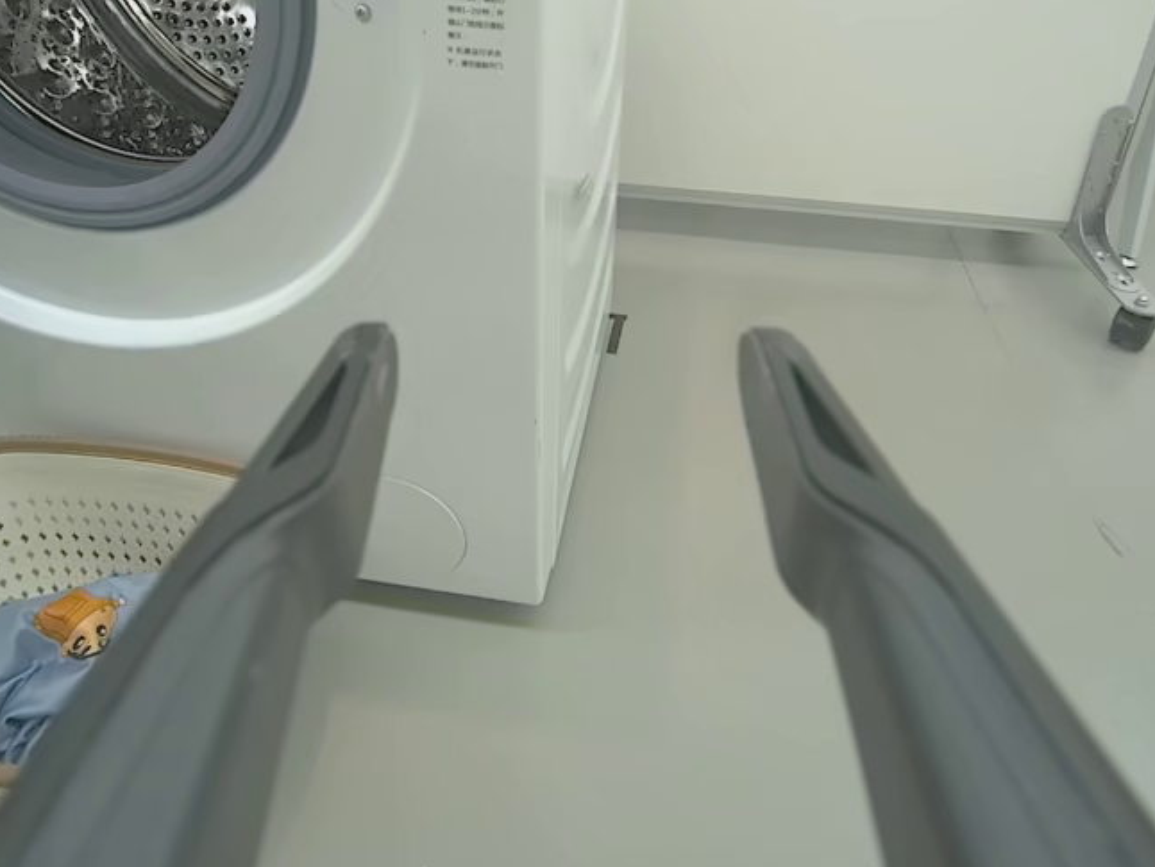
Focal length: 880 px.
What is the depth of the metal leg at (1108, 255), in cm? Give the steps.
Actual size ≈ 24.8 cm
Endpoints: (1094, 135), (1120, 345)
Apparent size = √((1120 - 1094)² + (345 - 135)²) = 212 px
Depth = focal length × actual size / apparent size = 880 × 24.8 / 212 = 102.9 cm
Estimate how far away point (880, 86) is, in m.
1.01
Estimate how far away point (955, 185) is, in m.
1.06
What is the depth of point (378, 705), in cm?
59.3
